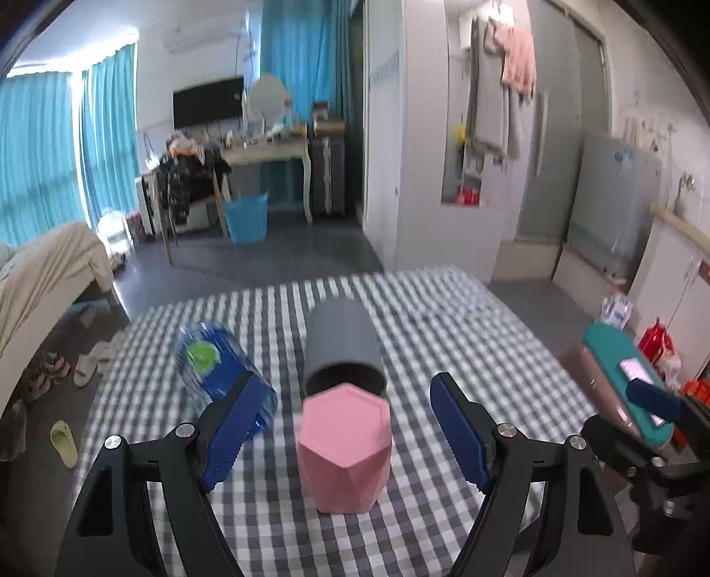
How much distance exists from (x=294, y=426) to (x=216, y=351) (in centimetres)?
9.6

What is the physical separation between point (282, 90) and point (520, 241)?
2239 millimetres

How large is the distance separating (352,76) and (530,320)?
7.829 ft

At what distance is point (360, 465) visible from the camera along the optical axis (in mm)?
117

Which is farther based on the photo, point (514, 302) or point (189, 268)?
point (189, 268)

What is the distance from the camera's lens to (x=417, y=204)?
1.118 meters

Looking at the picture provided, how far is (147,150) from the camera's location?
6.400 feet

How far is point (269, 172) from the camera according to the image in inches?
89.67

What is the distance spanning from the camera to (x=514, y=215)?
122.9 cm

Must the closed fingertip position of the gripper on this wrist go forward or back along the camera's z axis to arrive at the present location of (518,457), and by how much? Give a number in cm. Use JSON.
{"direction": "back", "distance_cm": 7.3}

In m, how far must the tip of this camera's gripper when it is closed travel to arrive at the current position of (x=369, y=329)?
0.127

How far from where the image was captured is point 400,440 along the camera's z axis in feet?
0.706

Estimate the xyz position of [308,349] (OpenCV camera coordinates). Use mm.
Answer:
(-33, 41, 241)

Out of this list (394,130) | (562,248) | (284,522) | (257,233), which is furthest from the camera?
(257,233)

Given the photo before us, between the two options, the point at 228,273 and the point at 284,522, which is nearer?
the point at 284,522

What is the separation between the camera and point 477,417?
0.079 meters

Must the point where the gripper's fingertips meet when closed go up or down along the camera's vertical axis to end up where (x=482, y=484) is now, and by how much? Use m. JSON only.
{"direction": "down", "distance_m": 0.017}

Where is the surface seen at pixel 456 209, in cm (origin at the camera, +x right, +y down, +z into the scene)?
(51.8, -44.0, 114.4)

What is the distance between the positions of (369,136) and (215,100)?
157.2 centimetres

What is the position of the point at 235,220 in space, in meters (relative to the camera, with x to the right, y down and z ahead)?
(-0.777, -0.591, 1.763)

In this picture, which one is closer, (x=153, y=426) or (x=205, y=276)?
(x=153, y=426)

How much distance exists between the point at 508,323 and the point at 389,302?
0.180 m

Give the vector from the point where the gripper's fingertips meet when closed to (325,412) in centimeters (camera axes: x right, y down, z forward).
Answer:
(-1.0, 2.3, 0.7)

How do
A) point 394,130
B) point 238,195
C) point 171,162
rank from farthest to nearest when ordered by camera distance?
1. point 238,195
2. point 171,162
3. point 394,130

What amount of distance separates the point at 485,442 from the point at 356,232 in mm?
2075

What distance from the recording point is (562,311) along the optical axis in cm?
120.6

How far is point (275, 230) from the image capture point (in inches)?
83.08
